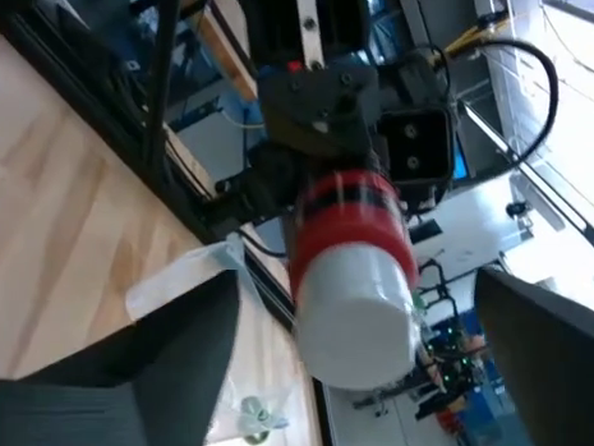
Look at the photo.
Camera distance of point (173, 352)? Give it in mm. That's 71 millimetres.
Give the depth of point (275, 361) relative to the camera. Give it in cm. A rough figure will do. Maybe 69 centimetres.
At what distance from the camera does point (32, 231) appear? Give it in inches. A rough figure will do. About 14 inches from the camera.
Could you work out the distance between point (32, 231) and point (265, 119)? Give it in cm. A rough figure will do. approx 28 centimetres
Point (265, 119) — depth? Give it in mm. 197 millimetres or so.
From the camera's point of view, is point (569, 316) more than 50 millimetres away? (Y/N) Y
